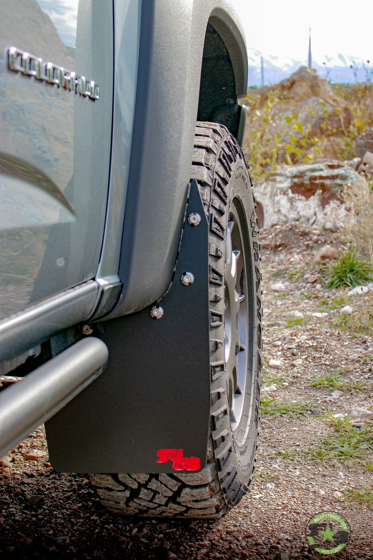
Operator: Say the depth of the off-road tire.
Robot: 1.26 m
Operator: Determine whether the black mud flap or the off-road tire is larger by longest dimension.
Robot: the off-road tire
Operator: How long is the silver alloy wheel at its longest point?
Robot: 0.54 m
Operator: Please identify which of the black mud flap and the silver alloy wheel is nearest the camera.
Robot: the black mud flap
Operator: What's the camera depth reading for the large boulder @ (305, 193)?
Robot: 3.92 m
